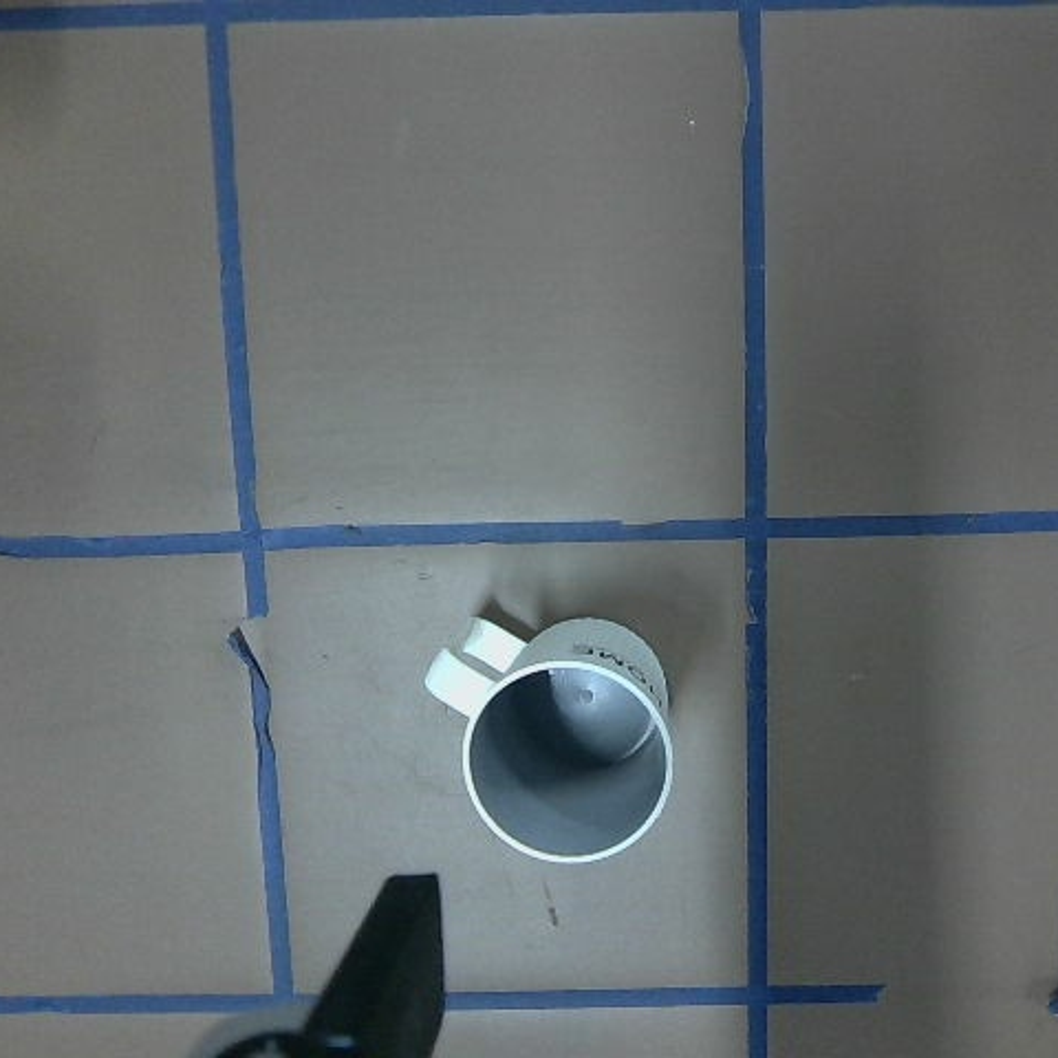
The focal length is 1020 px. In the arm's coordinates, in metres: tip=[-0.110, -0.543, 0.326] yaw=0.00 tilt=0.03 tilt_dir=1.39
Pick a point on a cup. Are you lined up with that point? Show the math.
Cup: pixel (565, 750)
Going straight down, the gripper lands at: (695, 594)
Offset right in the image ≈ -0.065 m
Offset up in the image ≈ -0.075 m
Image right, in the arm's axes = (cos(yaw), sin(yaw)) = (cos(0.00), sin(0.00)) = (1.000, 0.000)
Image up, in the arm's axes = (-sin(yaw), cos(yaw)) = (0.000, 1.000)
Move = offset right × image right + offset up × image up = -0.065 × (1.000, 0.000) + (-0.075) × (0.000, 1.000) = (-0.065, -0.075) m
Goal = tip + move = (-0.110, -0.543) + (-0.065, -0.075) = (-0.175, -0.618) m
Distance to move = √((-0.065)² + (-0.075)²) = 0.099 m
Lined up (within 0.02 m)? 0.099 ≥ 0.02, so no
